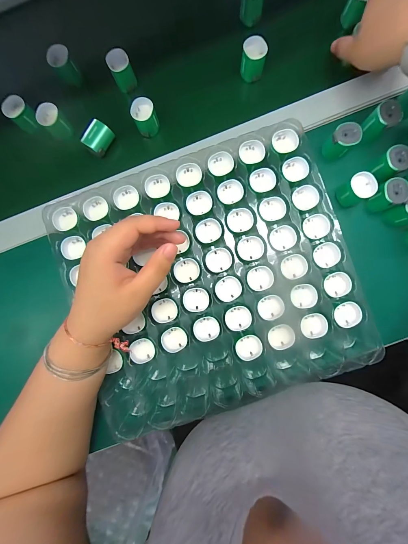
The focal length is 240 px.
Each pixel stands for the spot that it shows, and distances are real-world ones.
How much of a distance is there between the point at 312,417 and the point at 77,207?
32.9 cm

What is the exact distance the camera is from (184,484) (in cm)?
21.0

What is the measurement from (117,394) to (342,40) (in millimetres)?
522

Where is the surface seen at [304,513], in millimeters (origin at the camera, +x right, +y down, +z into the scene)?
(67, 161, 157)

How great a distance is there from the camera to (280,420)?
8.64 inches

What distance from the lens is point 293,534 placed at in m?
0.170

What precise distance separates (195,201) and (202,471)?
0.278m

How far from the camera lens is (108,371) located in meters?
0.277

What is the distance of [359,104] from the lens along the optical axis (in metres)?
0.305

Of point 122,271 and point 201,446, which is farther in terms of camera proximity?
point 201,446

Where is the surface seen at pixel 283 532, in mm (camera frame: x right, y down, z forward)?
(57, 189, 171)

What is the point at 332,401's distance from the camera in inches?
8.51

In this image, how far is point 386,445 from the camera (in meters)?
0.175

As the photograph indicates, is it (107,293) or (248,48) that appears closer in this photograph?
(107,293)

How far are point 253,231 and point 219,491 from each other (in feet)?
0.815

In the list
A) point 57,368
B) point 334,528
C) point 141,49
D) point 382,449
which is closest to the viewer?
point 334,528

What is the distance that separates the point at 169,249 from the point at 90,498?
0.871m

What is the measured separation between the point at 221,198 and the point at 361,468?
0.275 m

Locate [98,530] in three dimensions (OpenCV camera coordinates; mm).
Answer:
(-302, 739, 674)

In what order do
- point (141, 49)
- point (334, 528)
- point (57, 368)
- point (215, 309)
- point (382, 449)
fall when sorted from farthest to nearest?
1. point (141, 49)
2. point (215, 309)
3. point (57, 368)
4. point (382, 449)
5. point (334, 528)

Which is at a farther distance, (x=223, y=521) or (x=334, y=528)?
(x=223, y=521)

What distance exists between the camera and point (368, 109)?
283mm

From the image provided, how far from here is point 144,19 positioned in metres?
0.714
